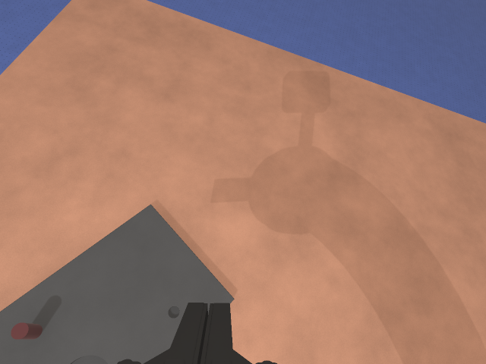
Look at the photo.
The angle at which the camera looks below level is 61°.
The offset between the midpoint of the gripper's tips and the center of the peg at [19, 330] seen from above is 11.9cm.
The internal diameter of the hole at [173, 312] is 1.0cm.
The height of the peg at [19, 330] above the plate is 2.6cm.
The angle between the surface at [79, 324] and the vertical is 90°.
